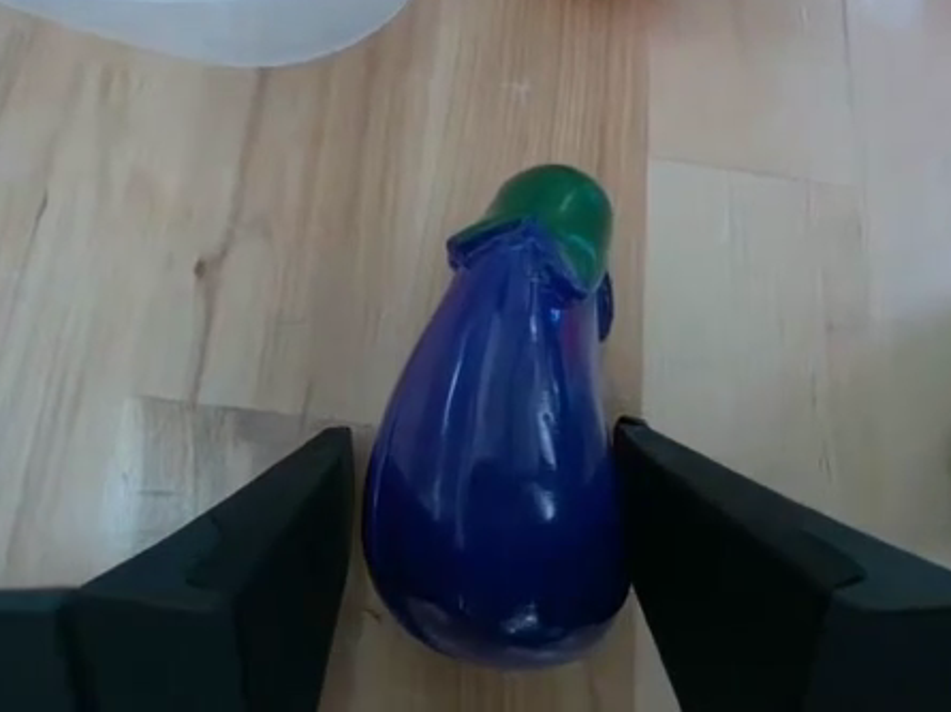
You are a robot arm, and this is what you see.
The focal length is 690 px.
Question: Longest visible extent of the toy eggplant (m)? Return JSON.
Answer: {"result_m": 0.060}

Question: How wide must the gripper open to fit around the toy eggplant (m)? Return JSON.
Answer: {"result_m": 0.030}

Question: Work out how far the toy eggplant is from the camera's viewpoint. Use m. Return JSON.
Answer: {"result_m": 0.085}

